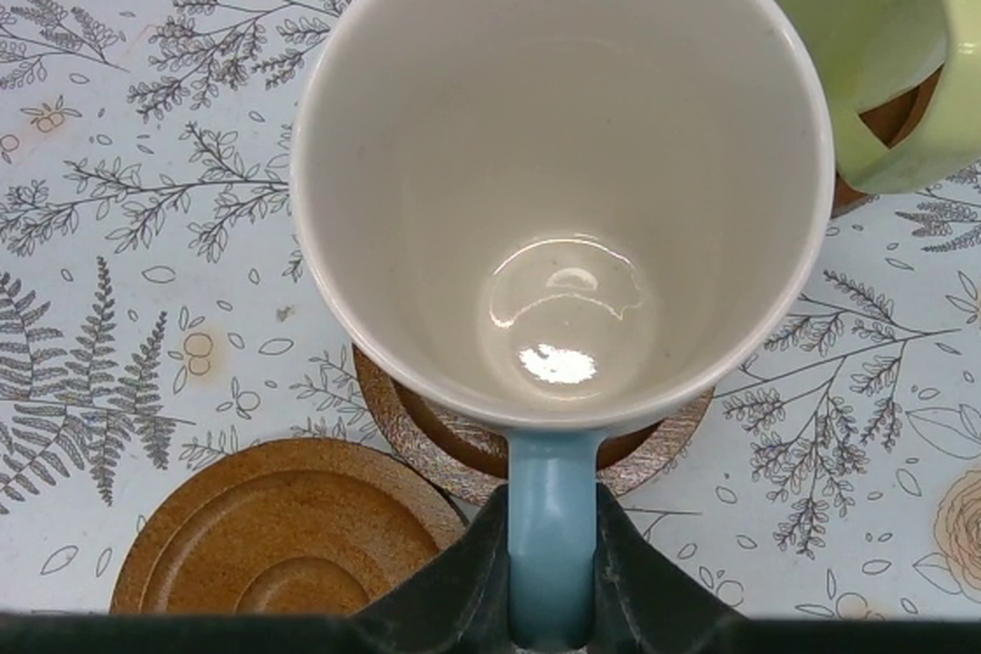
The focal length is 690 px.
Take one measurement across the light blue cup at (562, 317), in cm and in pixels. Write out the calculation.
Real size: about 6.3 cm
Endpoints: (338, 317), (780, 317)
Size in the image = 780 - 338 = 442 px
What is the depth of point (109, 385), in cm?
21.1
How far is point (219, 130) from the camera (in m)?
0.222
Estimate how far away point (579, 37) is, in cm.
12.4
